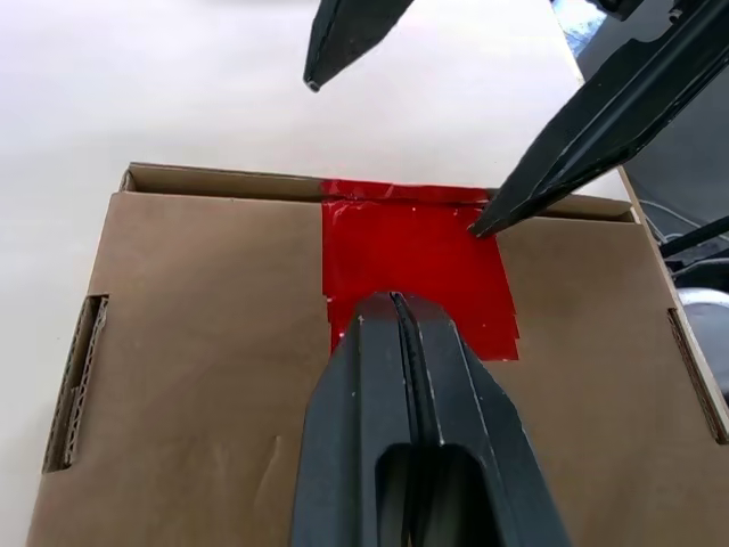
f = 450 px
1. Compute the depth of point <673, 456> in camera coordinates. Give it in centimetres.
About 10.2 cm
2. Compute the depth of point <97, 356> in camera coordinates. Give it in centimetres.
About 9.0 cm
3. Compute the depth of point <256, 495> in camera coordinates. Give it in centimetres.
About 8.0 cm
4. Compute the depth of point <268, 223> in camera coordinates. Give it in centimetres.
About 11.1 cm
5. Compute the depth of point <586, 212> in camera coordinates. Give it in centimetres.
About 14.3 cm
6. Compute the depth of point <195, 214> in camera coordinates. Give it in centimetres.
About 10.8 cm
